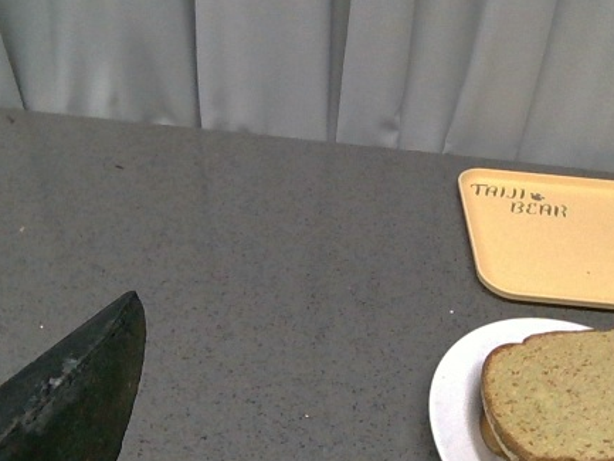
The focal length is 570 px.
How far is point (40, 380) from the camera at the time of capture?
0.076 metres

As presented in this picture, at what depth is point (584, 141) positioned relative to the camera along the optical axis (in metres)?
0.691

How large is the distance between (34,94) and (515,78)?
646 mm

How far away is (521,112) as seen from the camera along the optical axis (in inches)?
26.61

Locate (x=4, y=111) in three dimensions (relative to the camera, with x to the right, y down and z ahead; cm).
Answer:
(-42.7, -16.9, 80.3)

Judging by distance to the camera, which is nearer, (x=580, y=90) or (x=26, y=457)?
(x=26, y=457)

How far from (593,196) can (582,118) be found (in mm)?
96

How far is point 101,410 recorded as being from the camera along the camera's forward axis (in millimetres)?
85

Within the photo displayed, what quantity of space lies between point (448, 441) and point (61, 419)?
1.081ft

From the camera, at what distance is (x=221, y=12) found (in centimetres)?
67.3

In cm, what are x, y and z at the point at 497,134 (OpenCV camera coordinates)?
(23.8, -12.1, 69.8)

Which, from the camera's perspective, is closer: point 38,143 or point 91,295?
point 91,295

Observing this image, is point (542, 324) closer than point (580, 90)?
Yes

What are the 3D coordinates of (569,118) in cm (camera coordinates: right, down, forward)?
(32.3, -13.8, 67.9)

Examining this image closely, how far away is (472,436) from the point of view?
1.235 feet

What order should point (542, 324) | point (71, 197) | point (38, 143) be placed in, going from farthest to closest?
point (38, 143) → point (71, 197) → point (542, 324)

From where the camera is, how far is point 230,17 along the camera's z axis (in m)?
0.676

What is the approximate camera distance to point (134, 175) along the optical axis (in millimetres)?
671

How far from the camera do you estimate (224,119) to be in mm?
765

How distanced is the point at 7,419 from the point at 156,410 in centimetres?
35.6

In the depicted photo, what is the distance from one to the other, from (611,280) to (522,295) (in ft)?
0.361

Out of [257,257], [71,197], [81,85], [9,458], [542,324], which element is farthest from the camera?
[81,85]

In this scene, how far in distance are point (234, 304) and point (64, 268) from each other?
0.166 m
